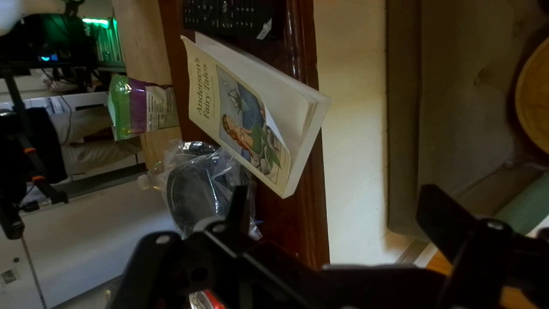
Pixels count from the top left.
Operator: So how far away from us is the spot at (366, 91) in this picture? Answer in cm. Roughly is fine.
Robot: 60 centimetres
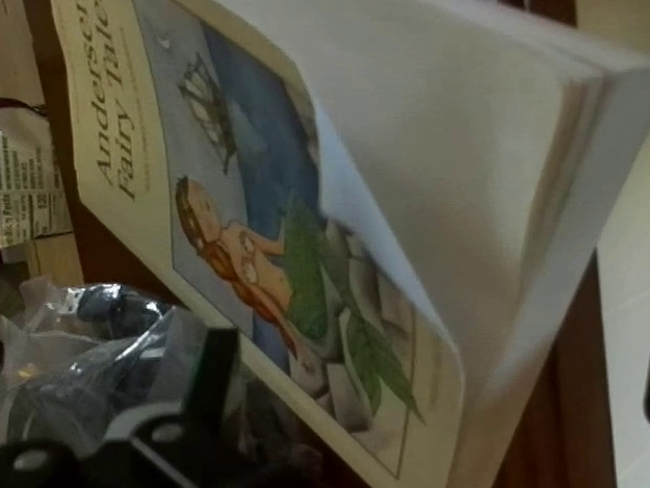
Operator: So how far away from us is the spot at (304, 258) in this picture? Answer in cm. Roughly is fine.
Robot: 19 centimetres
